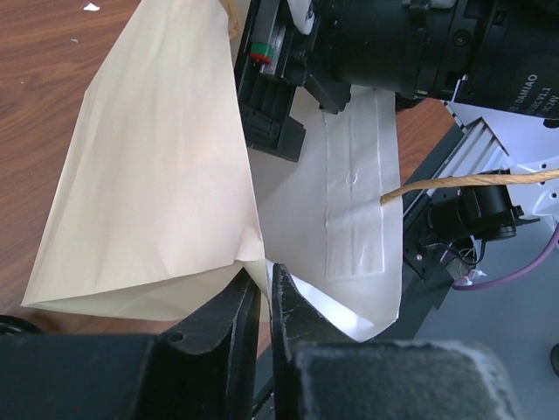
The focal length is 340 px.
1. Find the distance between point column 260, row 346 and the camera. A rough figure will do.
38cm.
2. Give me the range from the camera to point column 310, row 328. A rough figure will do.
8cm.
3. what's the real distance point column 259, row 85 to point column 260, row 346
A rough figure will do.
32cm.
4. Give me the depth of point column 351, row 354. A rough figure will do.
3cm.
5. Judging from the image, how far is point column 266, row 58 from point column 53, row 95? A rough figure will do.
34cm.
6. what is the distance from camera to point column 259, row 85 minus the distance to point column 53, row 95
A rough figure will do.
-22cm.
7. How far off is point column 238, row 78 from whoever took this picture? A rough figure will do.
13cm.
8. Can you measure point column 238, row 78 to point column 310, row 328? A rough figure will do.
9cm.
